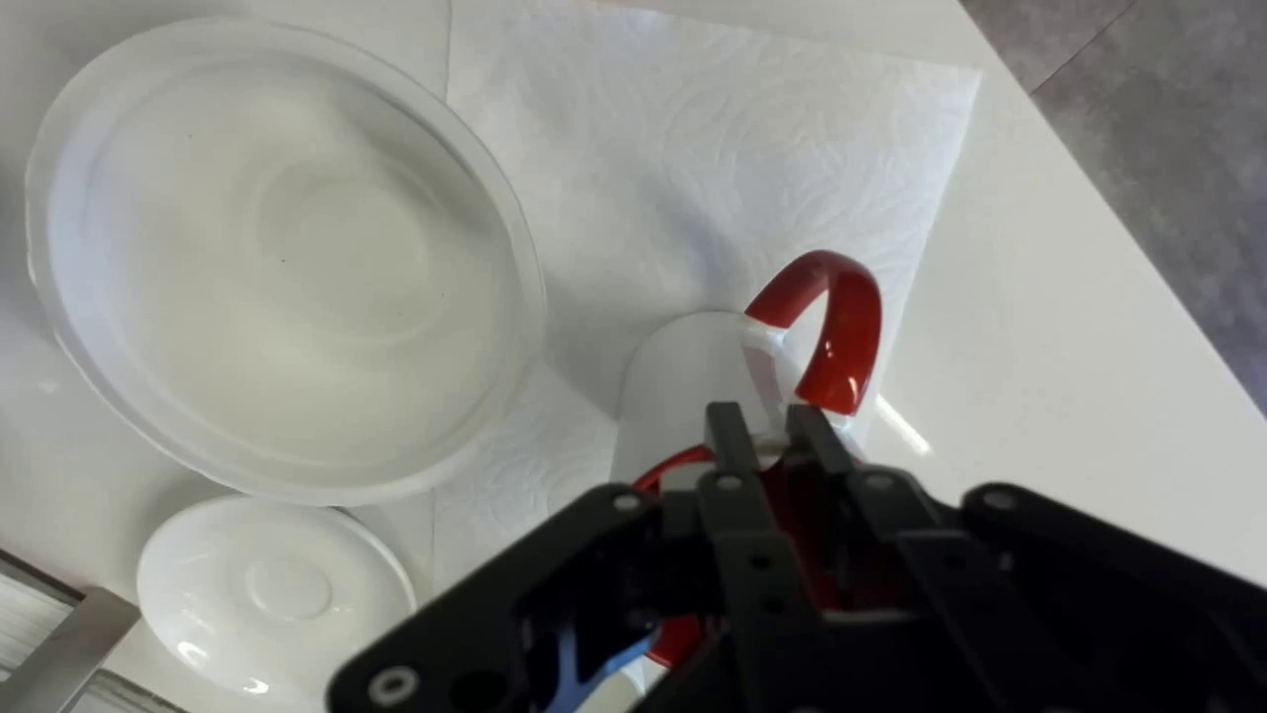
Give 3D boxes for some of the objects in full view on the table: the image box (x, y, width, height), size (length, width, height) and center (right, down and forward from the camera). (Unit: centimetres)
1. large white bowl: [27, 20, 518, 485], [14.7, 14.5, 5.6], [-10.5, -3.1, 24.6] cm

